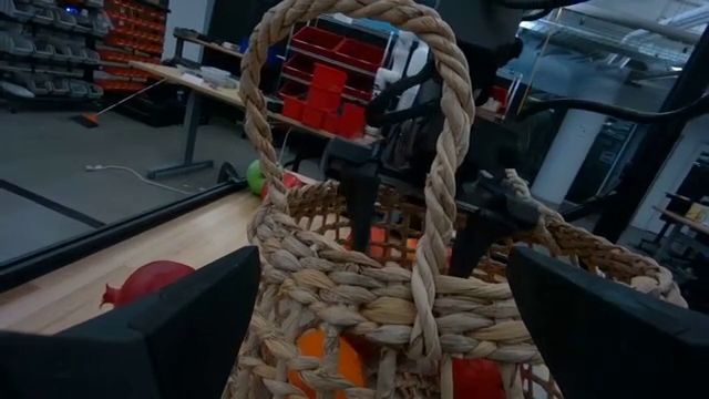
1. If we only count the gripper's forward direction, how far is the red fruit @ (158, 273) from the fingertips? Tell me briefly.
18.9cm ahead.
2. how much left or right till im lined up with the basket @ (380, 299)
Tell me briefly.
Best guess: 0.1cm left.
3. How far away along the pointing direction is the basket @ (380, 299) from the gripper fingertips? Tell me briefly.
The basket @ (380, 299) is 2.2cm ahead.
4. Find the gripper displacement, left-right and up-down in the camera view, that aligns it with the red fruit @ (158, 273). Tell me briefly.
Move the gripper 19.3cm left and 11.8cm down.
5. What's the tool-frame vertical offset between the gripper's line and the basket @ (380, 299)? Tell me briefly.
Go 2.8cm down.
